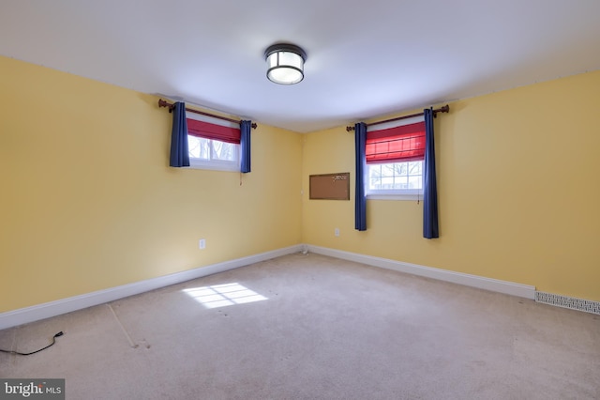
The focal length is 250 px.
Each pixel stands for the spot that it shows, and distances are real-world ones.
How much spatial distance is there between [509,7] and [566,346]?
7.75 ft

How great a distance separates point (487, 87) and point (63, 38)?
3.90 m

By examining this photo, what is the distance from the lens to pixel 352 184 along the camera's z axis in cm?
410

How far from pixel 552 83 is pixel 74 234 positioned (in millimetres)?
4926

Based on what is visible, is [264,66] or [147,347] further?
[264,66]

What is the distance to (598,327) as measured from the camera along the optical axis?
207cm

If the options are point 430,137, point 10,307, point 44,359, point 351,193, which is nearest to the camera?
point 44,359

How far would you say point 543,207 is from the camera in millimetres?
2578

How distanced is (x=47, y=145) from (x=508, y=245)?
15.5 feet

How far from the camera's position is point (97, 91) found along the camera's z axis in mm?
2527

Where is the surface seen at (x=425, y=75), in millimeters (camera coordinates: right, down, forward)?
(1226, -1217, 2457)

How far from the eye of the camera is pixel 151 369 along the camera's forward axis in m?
1.59

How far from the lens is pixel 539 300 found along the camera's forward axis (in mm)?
2562

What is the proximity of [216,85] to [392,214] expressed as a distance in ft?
9.32

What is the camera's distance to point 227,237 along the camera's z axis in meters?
3.66

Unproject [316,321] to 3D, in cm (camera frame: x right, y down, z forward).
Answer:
(14, 106, 219)

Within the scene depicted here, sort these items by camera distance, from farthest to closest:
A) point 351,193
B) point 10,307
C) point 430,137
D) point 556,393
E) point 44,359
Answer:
point 351,193
point 430,137
point 10,307
point 44,359
point 556,393

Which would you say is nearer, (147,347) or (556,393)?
(556,393)

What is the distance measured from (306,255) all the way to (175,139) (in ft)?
9.02

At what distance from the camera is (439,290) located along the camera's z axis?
2.87 m

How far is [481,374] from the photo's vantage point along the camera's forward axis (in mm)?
1550

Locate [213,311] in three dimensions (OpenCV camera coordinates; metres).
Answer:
(-0.82, 1.05, 2.38)

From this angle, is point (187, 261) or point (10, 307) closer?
point (10, 307)
